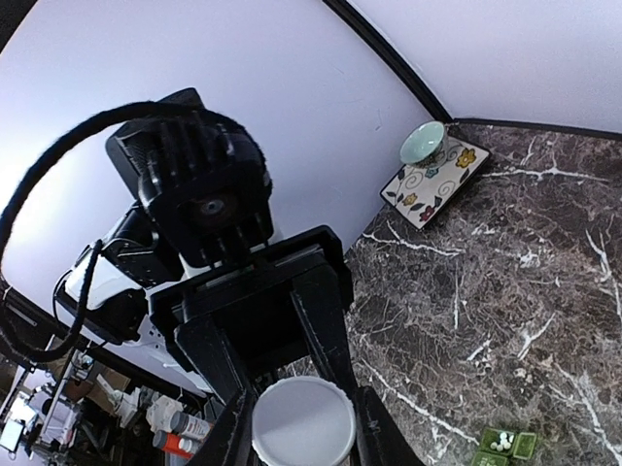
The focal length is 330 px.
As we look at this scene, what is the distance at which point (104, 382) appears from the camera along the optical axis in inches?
44.18

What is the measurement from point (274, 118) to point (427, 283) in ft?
1.48

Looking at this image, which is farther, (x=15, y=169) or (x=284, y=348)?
(x=15, y=169)

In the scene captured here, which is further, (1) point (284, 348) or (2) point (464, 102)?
(2) point (464, 102)

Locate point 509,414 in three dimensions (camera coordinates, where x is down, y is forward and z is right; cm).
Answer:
(20.5, 29.0, 23.7)

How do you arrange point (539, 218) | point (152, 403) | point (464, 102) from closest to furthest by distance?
1. point (539, 218)
2. point (464, 102)
3. point (152, 403)

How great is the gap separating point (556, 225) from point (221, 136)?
0.47m

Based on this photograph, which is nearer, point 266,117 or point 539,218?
point 539,218

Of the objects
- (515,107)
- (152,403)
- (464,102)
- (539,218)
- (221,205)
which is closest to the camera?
(221,205)

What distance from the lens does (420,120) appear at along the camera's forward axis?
30.73 inches

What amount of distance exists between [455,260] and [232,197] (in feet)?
1.55

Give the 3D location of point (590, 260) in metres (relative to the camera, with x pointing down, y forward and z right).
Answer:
(0.033, 0.306, 0.359)

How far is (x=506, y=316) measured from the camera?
14.53 inches

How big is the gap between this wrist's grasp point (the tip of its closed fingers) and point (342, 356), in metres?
0.03

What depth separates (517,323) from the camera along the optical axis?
1.151ft

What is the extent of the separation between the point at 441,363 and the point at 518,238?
0.21 metres

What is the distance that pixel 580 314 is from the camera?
0.29m

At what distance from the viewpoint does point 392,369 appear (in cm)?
46.8

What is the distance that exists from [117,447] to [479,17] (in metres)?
4.01

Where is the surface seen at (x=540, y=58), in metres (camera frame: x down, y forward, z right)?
(-0.273, 0.376, 0.372)

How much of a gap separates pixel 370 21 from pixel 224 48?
33.3 centimetres

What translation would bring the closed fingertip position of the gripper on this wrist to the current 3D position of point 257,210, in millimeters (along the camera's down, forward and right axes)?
(-61, 34, -18)

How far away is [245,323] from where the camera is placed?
0.16 metres

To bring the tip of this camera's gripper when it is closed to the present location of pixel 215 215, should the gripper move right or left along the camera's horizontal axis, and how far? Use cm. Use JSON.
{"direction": "left", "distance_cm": 3.3}

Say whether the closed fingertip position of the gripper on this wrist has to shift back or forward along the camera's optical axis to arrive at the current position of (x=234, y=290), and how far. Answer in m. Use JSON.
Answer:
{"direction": "forward", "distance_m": 0.051}

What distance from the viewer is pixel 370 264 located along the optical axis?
66.7 cm

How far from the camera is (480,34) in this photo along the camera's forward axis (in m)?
0.44
